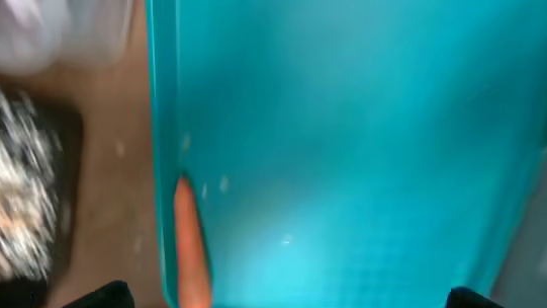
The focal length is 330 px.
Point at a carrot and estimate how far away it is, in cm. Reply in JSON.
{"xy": [195, 297], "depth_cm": 28.2}
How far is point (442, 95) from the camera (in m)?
0.257
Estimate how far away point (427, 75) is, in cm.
25.0
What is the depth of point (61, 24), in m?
0.225
